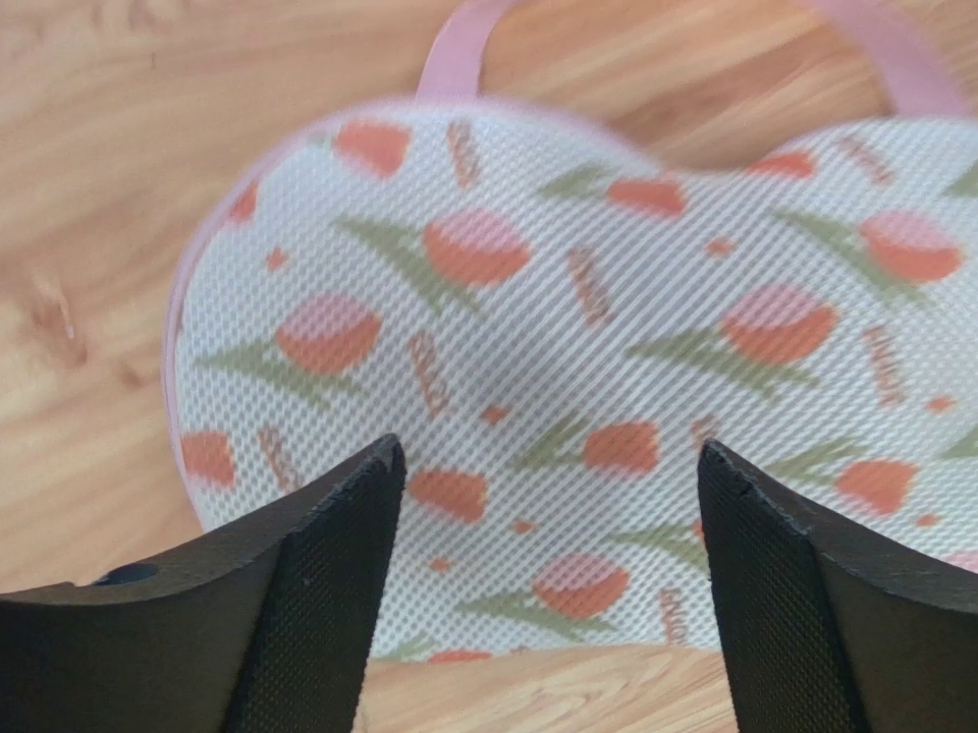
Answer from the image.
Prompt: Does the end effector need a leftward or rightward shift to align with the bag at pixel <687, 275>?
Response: right

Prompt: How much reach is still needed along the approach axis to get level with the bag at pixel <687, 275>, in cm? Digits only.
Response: 6.1

